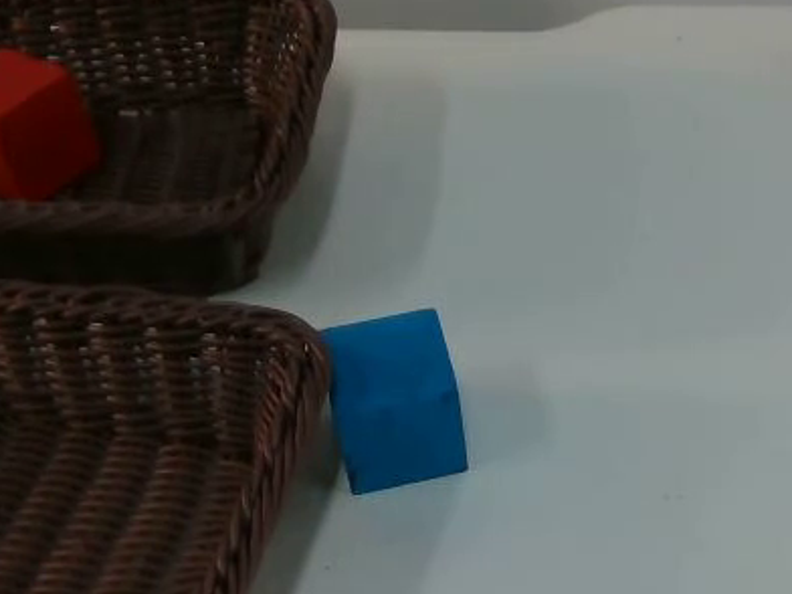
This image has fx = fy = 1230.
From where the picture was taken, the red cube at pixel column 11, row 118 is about 565 mm away.
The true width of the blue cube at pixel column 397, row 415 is 48 mm.
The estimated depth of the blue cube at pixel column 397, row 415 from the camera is 472 mm.
